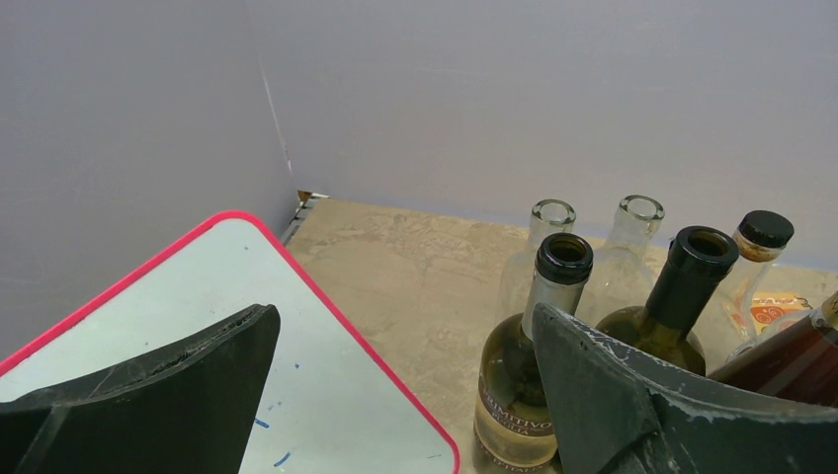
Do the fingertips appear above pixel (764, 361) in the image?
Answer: Yes.
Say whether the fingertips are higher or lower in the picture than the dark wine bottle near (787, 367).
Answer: The fingertips are higher in the picture.
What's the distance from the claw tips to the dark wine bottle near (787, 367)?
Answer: My estimate: 0.234 metres.
